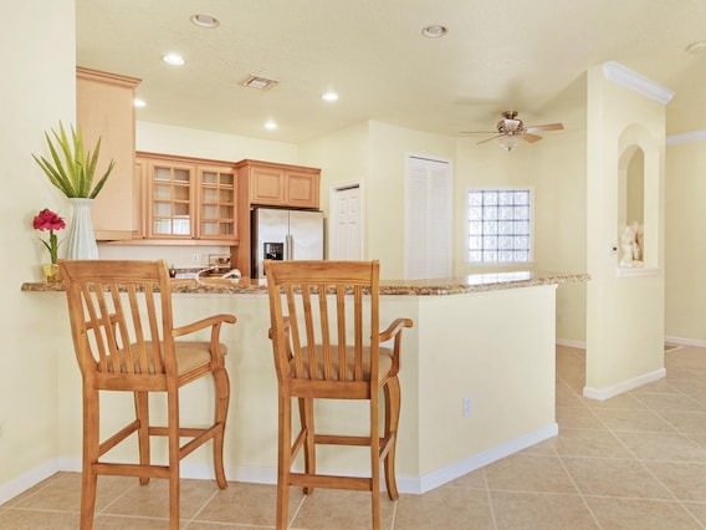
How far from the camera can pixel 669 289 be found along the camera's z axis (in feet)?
19.1

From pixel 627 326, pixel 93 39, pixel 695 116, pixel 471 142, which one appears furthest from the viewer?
pixel 471 142

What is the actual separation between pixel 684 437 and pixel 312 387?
2610 mm

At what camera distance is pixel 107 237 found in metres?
3.30

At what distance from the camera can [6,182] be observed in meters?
2.31

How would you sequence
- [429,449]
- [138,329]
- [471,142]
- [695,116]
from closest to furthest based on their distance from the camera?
1. [138,329]
2. [429,449]
3. [695,116]
4. [471,142]

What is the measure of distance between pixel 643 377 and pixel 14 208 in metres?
4.79

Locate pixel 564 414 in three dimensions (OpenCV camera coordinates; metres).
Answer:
(1.55, 1.10, 3.34)

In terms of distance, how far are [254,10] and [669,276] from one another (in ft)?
18.9

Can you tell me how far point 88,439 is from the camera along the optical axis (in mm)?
1872

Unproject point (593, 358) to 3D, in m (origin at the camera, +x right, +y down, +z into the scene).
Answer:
(1.96, 0.76, 3.70)

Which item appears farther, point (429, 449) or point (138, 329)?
point (429, 449)

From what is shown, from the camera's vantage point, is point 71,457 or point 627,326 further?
point 627,326

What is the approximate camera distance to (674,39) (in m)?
3.15

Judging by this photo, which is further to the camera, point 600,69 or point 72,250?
point 600,69

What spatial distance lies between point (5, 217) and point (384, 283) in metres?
1.87

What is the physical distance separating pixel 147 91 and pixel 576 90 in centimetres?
393

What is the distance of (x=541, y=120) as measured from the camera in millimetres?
5100

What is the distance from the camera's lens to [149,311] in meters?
1.74

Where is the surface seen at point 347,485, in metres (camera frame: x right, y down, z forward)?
(-0.02, 0.83, 1.73)

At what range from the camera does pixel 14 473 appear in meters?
2.33

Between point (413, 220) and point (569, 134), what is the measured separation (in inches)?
85.9

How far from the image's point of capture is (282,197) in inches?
219
